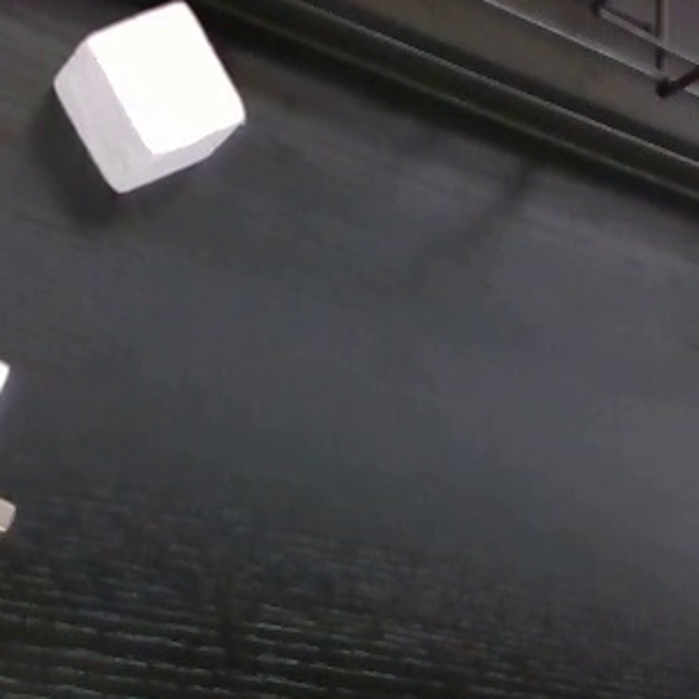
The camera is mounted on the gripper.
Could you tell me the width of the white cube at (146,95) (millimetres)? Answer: Roughly 45 mm.
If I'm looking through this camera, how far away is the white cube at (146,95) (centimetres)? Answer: Roughly 37.4 cm.
